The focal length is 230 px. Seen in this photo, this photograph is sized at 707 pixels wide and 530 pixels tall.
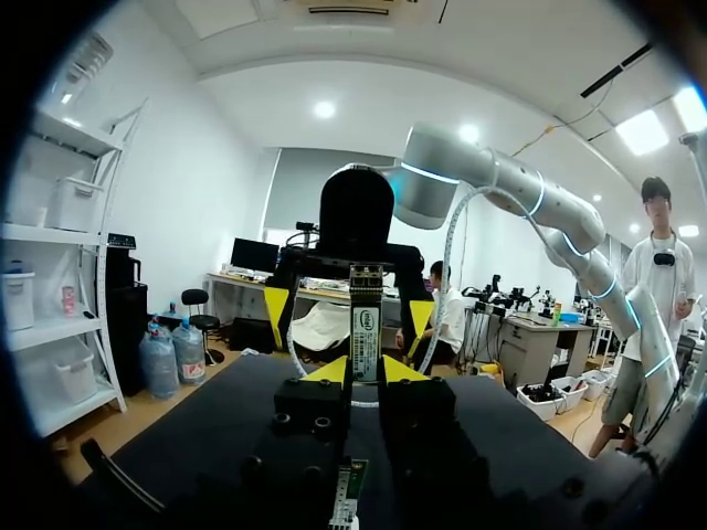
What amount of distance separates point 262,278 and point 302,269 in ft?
8.288

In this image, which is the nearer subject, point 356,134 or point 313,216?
point 356,134

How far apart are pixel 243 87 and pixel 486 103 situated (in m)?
2.159

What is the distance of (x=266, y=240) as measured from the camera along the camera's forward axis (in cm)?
307.1

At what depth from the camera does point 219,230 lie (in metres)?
2.352

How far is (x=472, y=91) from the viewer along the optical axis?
4.201 feet

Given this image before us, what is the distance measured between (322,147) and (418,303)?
3.191m

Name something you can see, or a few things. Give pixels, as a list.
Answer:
- optical module (365, 325)

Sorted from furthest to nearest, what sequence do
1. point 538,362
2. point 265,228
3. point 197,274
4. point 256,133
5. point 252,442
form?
point 265,228
point 256,133
point 197,274
point 538,362
point 252,442

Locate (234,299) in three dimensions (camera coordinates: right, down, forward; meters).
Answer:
(-1.809, 0.415, 2.870)

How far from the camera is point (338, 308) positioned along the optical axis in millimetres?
2077

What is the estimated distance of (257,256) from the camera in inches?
106.19

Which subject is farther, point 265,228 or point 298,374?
point 265,228

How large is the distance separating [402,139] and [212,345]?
314.2 centimetres

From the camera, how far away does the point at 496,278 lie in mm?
2041

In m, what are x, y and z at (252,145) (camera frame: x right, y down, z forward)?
(-1.547, -1.727, 2.608)

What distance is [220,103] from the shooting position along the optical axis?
5.219 ft

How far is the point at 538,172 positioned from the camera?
296 mm
